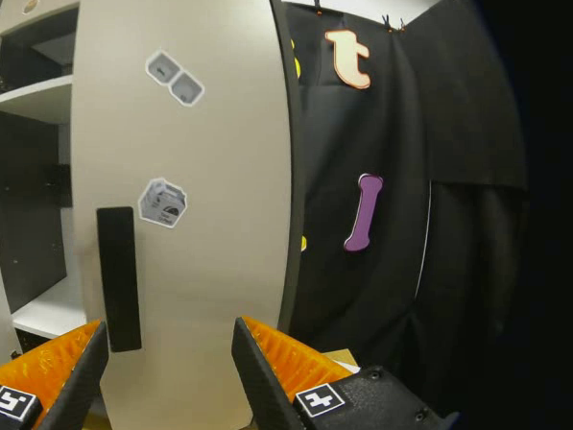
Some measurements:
Is the spot at pixel <86, 143> further back in the scene than the spot at pixel <229, 93>?
Answer: no
Judging from the image, how far is the spot at pixel <86, 143> from the spot at pixel <22, 256>, in centimeters? Number only.
Answer: 44.0
How much farther off is the spot at pixel <299, 278> than the spot at pixel <60, 219>, in centimeters? Number only.
Answer: 47.9
Quick one: depth of the spot at pixel <59, 410>, in centimeters? Number only.
Answer: 4.9
Which is closer to the camera if you compare the spot at pixel <22, 256> and the spot at pixel <5, 193>?
Answer: spot at pixel <5, 193>
How much distance lies between the spot at pixel <59, 410> and the spot at pixel <299, 278>, point to point, in centimeters? Number only.
Answer: 99.8
